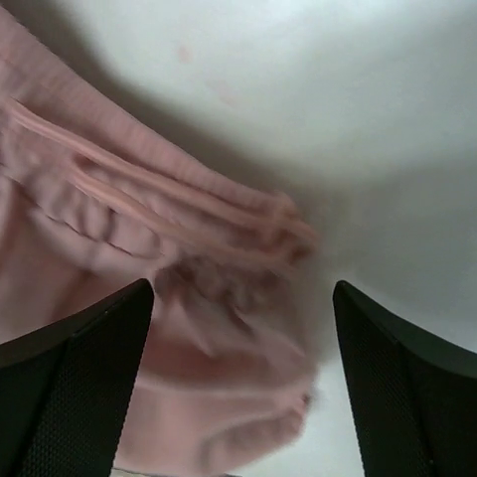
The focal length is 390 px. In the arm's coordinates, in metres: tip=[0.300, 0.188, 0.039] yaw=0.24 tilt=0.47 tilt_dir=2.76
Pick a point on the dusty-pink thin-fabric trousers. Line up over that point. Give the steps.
Dusty-pink thin-fabric trousers: pixel (70, 203)
Spot straight below the gripper: (252, 272)
Error right in the picture ~ -0.068 m
Error up in the picture ~ 0.027 m
Picture right, in the arm's axes = (cos(yaw), sin(yaw)) = (cos(0.24), sin(0.24)) = (0.971, 0.238)
Picture up, in the arm's axes = (-sin(yaw), cos(yaw)) = (-0.238, 0.971)
Move = error right * picture right + error up * picture up = -0.068 * (0.971, 0.238) + 0.027 * (-0.238, 0.971) = (-0.072, 0.010) m
Target = tip + move = (0.300, 0.188) + (-0.072, 0.010) = (0.228, 0.198) m
Distance to move = sqrt((-0.072)**2 + 0.010**2) = 0.073 m
Already lined up (within 0.02 m)? 0.073 >= 0.02, so no
